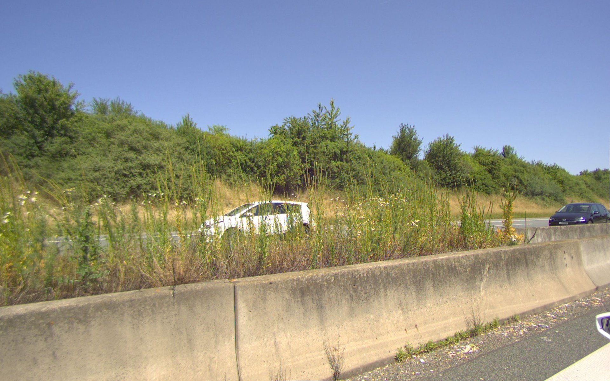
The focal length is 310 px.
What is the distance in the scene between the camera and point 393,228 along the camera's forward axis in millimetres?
3921

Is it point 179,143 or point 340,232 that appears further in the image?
point 179,143

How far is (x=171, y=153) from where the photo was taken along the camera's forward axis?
2463 centimetres

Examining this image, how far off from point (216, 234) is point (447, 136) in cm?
4576

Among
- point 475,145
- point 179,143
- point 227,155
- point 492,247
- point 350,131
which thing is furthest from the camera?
point 475,145

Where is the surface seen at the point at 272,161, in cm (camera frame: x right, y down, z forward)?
(-311, -273, 2805)

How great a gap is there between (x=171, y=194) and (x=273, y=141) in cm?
2630

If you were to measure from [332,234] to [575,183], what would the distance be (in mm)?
79654

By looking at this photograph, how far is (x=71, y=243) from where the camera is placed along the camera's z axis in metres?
11.6

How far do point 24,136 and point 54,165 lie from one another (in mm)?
3029

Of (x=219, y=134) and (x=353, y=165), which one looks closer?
(x=219, y=134)

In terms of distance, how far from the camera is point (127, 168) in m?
22.1

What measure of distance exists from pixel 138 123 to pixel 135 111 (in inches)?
138

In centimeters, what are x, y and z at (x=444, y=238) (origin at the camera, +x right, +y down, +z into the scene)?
(194, 62, 441)

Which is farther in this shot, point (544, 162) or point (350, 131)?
point (544, 162)

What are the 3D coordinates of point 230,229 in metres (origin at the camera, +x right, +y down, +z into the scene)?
(-0.82, 0.37, 3.36)

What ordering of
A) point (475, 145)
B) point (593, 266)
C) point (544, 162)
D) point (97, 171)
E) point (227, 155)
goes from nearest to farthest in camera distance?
point (593, 266), point (97, 171), point (227, 155), point (475, 145), point (544, 162)

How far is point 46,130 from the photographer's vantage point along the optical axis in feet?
70.8

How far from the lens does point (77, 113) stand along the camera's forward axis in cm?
2344

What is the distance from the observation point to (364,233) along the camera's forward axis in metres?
3.35

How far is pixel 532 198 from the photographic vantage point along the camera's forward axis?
164 feet

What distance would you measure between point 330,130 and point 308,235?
3205 cm

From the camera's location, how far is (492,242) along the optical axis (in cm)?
504
